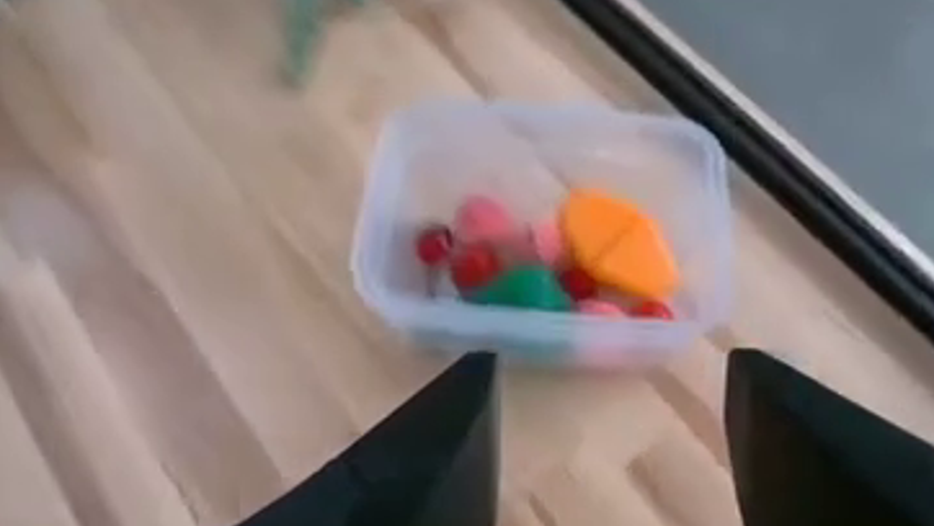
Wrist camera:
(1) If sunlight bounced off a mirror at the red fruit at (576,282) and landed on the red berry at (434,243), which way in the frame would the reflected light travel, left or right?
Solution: left
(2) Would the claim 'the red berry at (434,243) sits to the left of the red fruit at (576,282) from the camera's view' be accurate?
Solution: yes
